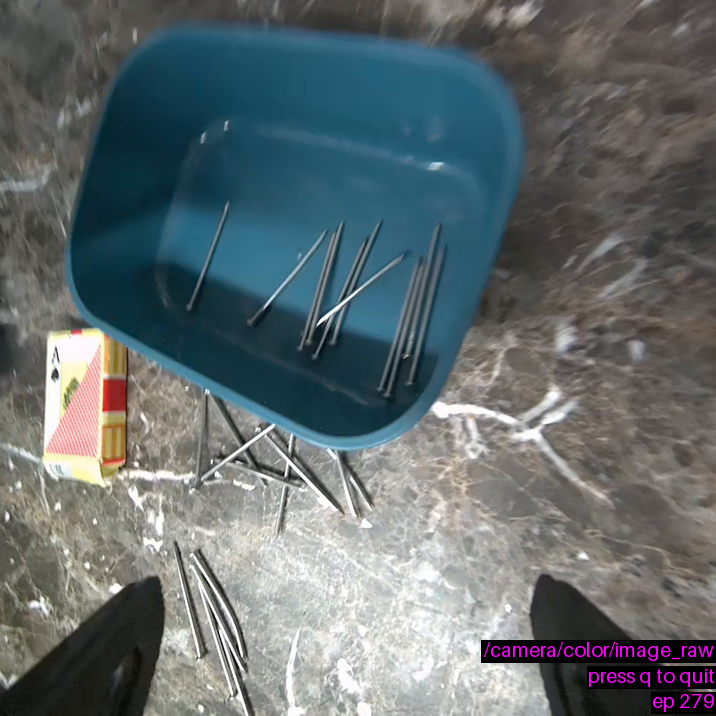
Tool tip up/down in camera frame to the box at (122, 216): Up.
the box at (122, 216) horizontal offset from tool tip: 6 in left.
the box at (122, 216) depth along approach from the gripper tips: 9 in.
